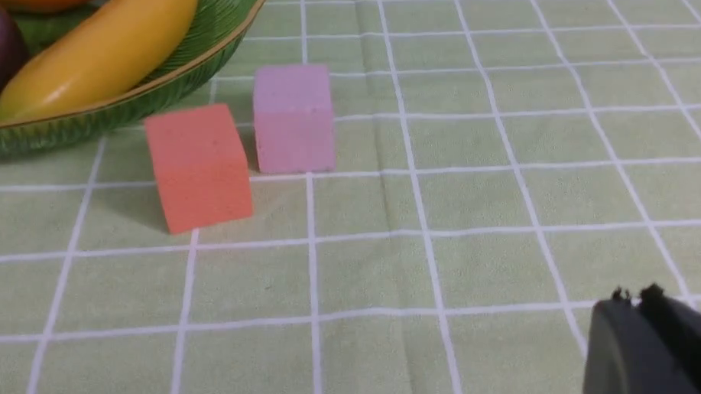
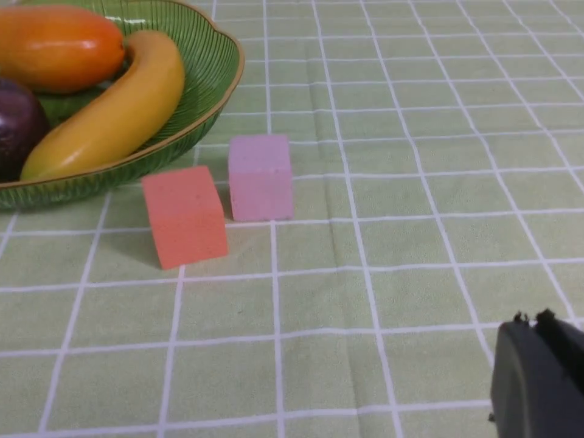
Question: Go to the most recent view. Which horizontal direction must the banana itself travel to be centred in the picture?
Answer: right

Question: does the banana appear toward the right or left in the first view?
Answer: left

